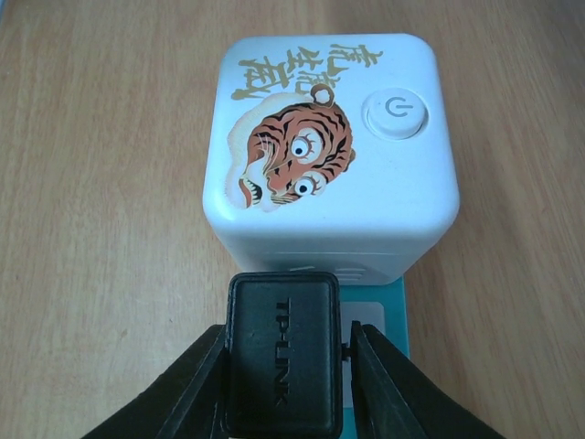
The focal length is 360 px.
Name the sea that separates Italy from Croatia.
The Adriatic Sea separates Italy from Croatia.

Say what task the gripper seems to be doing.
Handling a black adapter

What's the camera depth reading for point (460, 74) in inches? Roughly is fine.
7

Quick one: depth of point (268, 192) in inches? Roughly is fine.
3

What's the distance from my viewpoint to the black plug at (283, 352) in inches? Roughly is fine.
3

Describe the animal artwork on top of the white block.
It shows an orange and black striped tiger's head with big round eyes.

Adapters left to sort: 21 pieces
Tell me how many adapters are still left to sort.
There are 21 adapters left to sort.

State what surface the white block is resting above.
The white block is on a brown surface with a wood-like grain.

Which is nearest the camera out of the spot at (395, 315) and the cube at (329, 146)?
cube

